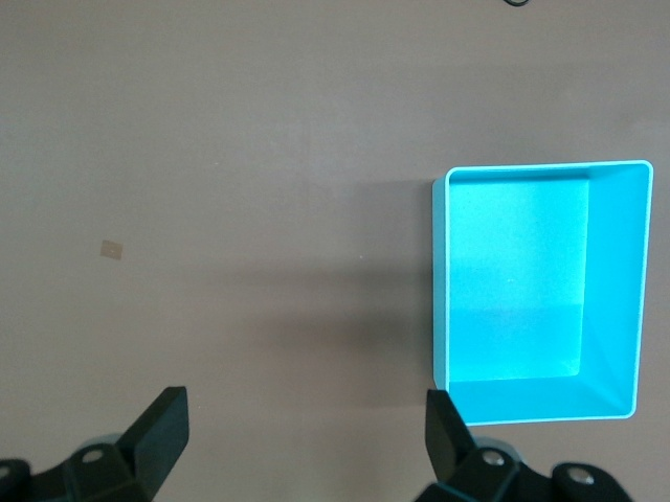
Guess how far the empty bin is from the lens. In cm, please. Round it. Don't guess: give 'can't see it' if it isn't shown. 53 cm.
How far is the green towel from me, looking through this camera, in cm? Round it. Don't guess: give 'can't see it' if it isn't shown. can't see it
